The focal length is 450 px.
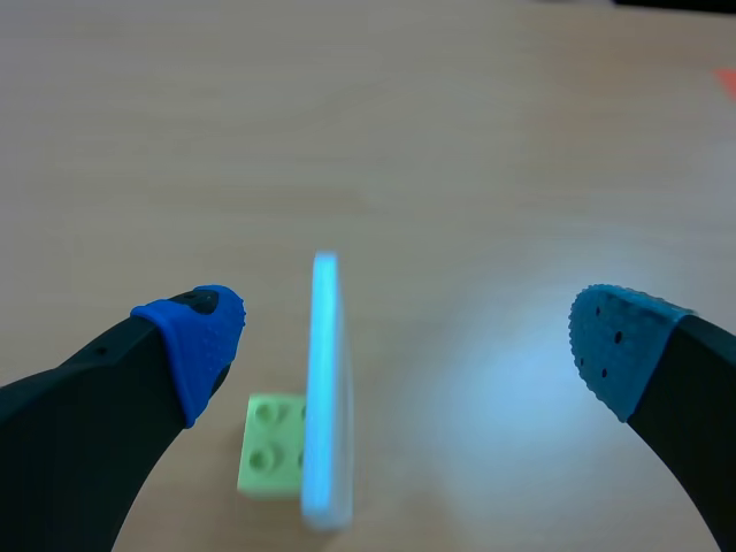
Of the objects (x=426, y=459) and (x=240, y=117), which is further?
(x=240, y=117)

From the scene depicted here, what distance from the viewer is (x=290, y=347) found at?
0.211m

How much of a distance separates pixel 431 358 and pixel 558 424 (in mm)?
62

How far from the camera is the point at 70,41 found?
1.115 feet

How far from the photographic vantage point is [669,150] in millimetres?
305

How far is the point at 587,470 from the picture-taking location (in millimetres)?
187

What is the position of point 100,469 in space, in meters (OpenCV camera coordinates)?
(-0.045, 0.031, 0.074)

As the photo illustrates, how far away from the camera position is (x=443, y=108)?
0.316 m

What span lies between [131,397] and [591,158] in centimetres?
30.4

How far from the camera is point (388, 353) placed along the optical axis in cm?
21.2

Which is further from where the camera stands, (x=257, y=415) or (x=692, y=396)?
(x=257, y=415)

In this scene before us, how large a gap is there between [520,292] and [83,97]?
1.026ft

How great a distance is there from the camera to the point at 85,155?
27.6 cm

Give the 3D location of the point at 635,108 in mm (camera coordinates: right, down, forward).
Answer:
(193, -129, 329)

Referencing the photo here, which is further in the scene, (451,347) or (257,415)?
(451,347)

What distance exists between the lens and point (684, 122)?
1.061 feet

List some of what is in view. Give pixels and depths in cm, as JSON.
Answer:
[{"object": "leaf card", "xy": [323, 392], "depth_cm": 9.6}]

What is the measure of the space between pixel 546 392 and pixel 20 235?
0.282 metres
